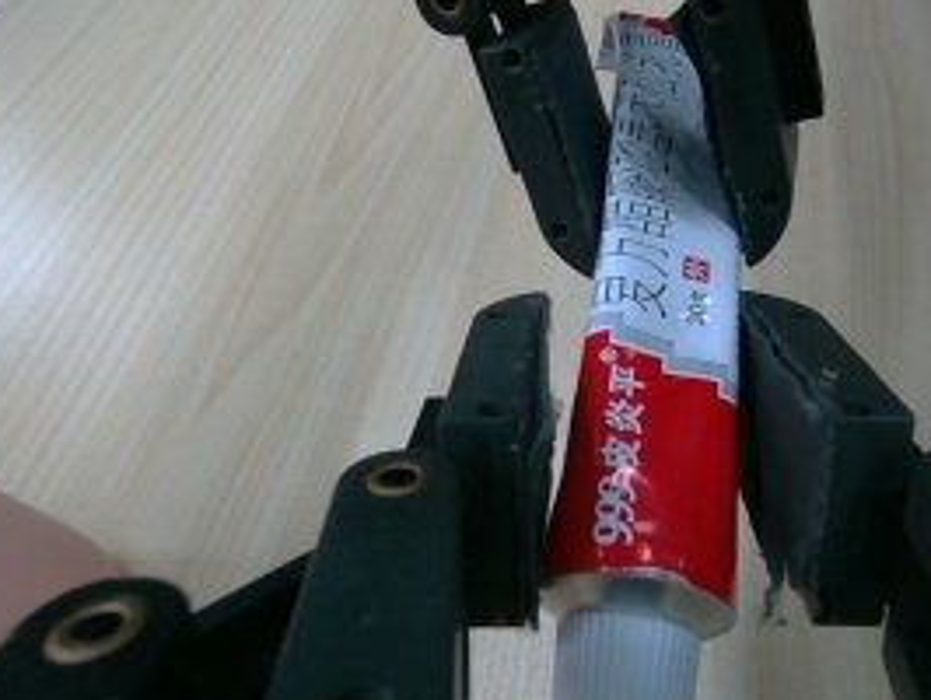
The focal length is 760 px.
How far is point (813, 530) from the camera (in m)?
0.072
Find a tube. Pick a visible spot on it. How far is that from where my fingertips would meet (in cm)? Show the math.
Where the fingertips would meet: pixel (650, 344), depth: about 11.2 cm
Tube: pixel (638, 547), depth: about 7.3 cm
Forward = object depth - fingertip depth = 7.3 - 11.2 = -3.9 cm
Right of the fingertips: about -0.5 cm
Down from the fingertips: about 1.7 cm
Straight-line distance = sqrt(forward^2 + right^2 + down^2) = sqrt((-3.9)^2 + (-0.5)^2 + 1.7^2) = 4.3 cm
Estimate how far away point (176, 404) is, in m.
0.205
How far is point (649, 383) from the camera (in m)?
0.083
